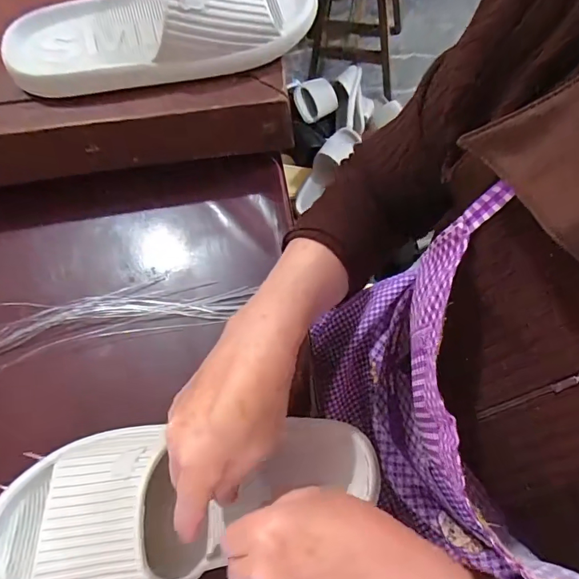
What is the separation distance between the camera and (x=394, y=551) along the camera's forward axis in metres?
0.230

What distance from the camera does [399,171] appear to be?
357mm

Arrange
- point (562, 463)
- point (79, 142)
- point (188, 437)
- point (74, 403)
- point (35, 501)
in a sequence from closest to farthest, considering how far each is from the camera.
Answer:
point (562, 463)
point (188, 437)
point (35, 501)
point (74, 403)
point (79, 142)

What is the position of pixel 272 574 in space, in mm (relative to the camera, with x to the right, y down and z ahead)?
(-8, 156, 232)

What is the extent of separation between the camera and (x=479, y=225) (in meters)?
0.222

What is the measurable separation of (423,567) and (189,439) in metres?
0.152

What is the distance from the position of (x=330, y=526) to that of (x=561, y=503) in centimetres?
12.8

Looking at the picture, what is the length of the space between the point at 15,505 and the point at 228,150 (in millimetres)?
352

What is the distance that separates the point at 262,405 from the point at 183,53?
0.311 m

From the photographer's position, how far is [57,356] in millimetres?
408

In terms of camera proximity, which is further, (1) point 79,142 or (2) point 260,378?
(1) point 79,142

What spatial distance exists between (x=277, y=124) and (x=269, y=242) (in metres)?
0.117

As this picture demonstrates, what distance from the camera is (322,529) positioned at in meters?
0.240

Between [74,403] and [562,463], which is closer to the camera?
[562,463]

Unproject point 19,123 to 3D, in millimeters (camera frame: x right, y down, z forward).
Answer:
(-228, -141, 422)

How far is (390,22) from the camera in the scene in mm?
1649

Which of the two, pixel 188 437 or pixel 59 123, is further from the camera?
pixel 59 123

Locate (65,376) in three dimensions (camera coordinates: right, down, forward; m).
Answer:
(-0.189, 0.077, 0.403)

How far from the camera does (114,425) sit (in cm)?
38.5

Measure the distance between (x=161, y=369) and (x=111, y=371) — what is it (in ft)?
0.139

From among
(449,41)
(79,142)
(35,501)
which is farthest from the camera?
(449,41)

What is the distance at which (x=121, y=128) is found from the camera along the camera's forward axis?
1.394ft

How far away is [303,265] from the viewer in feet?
1.059
